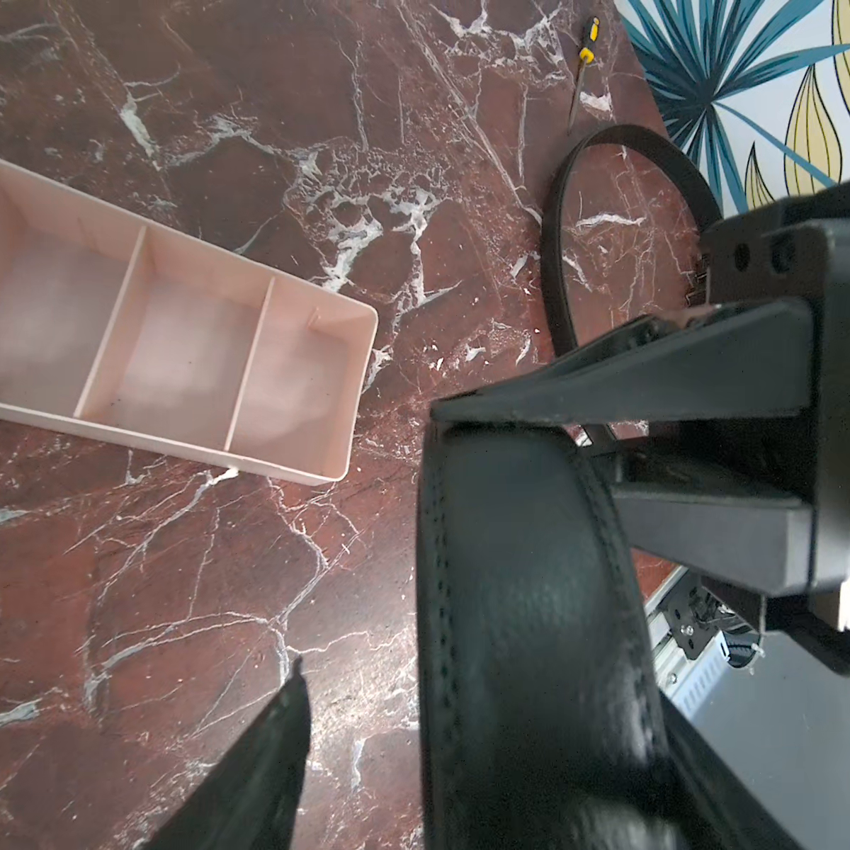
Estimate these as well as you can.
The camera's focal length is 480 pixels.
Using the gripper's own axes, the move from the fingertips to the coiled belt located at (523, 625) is 0.9 cm to the right, 2.6 cm up and 0.8 cm back.
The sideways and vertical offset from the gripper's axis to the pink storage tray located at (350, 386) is 9.0 cm to the left and 5.8 cm down.
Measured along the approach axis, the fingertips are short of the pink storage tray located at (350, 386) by 28.7 cm.
